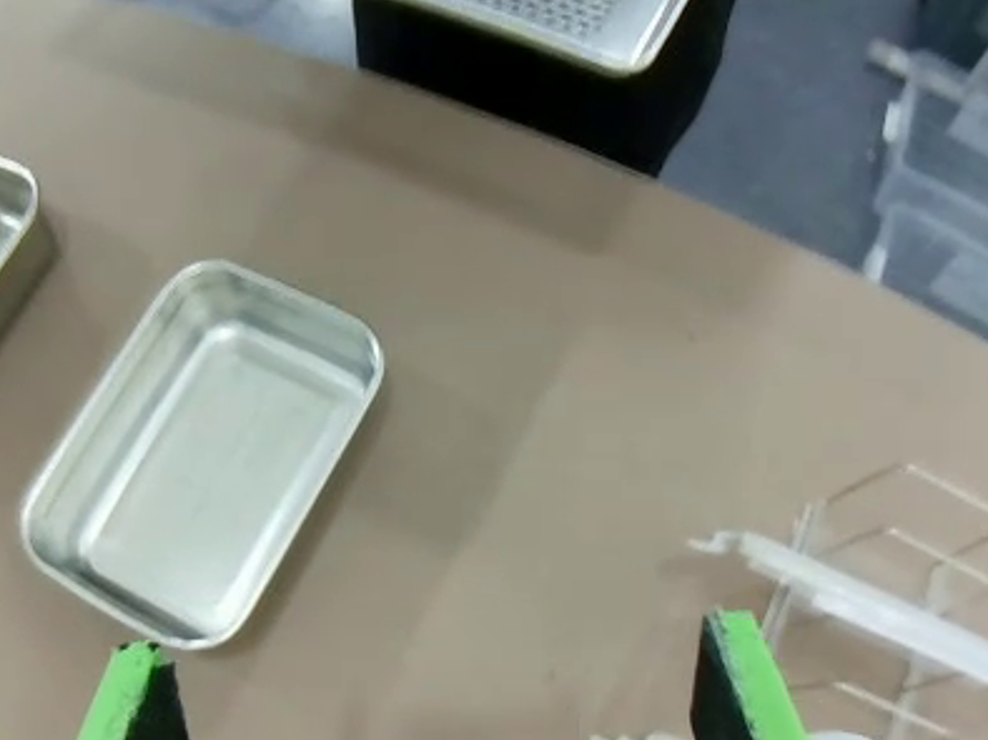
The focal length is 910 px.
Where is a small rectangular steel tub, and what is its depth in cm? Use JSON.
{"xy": [174, 495], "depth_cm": 48.1}
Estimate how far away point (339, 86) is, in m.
0.577
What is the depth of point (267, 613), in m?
0.459
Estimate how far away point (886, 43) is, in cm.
172.4
